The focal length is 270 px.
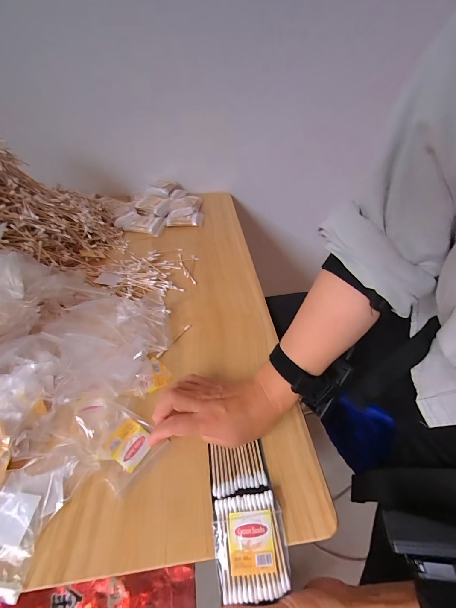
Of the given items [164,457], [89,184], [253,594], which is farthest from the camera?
[89,184]

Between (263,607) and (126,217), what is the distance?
0.669 m

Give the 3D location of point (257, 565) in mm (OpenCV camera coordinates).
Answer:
(25, 226, 231)

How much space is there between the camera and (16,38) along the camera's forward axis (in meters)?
0.305

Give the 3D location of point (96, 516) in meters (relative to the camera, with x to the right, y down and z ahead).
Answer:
(-0.125, 0.201, 0.252)

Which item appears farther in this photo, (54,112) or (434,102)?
(434,102)

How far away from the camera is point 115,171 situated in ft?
2.097

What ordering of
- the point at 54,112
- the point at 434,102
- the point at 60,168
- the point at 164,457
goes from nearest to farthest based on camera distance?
1. the point at 164,457
2. the point at 54,112
3. the point at 60,168
4. the point at 434,102

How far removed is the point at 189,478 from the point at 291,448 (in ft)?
0.385

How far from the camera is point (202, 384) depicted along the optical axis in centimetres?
31.6

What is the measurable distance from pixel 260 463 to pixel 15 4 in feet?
1.683

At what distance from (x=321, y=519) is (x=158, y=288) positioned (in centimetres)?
39.1

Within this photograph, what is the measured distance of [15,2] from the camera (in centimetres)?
25.2

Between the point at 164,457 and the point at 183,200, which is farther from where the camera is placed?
the point at 183,200

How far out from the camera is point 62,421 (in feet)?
0.974

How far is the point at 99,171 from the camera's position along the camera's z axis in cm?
63.4

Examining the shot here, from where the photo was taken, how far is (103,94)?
39.0 cm

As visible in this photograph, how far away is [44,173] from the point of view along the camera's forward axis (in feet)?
2.057

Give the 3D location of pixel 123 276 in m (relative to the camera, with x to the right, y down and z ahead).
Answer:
(-0.195, -0.051, 0.498)

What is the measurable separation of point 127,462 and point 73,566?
3.26 inches

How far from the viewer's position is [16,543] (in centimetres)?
23.4

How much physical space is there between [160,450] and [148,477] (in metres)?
0.026

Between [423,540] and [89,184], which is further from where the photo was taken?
[89,184]
